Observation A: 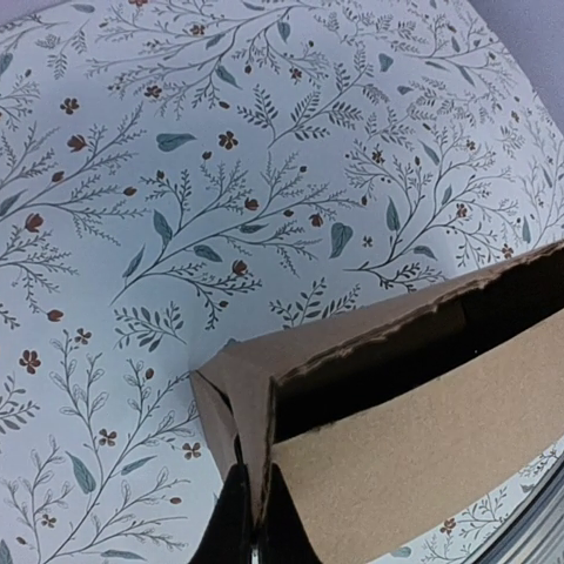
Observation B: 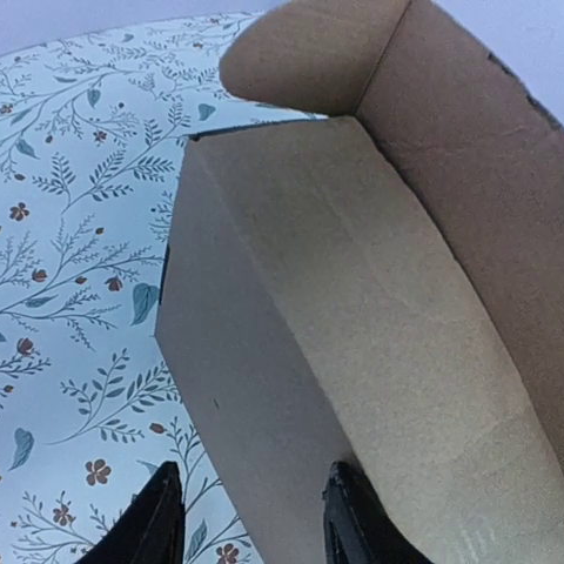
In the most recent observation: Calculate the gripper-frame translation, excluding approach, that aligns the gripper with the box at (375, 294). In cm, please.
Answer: Right 3.2cm and up 3.8cm.
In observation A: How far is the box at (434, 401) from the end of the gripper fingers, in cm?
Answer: Around 6.5cm.
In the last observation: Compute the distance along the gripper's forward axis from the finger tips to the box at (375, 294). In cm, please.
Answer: Around 3.2cm.
